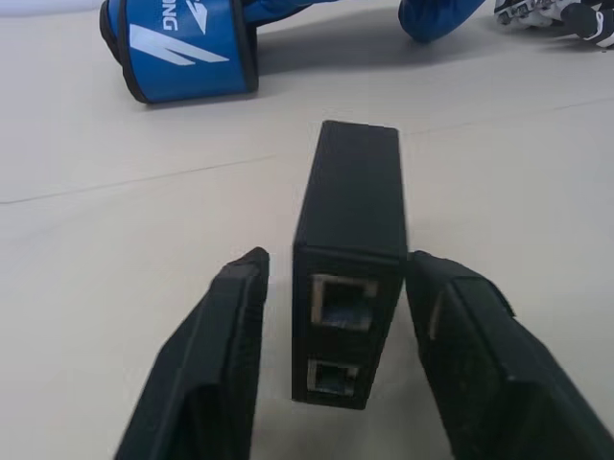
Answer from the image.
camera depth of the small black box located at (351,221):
8.0 centimetres
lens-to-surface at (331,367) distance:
8.8 centimetres
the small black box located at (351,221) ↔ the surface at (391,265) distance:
1.4 centimetres
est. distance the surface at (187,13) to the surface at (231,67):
3.5 centimetres
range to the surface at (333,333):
8.1 centimetres
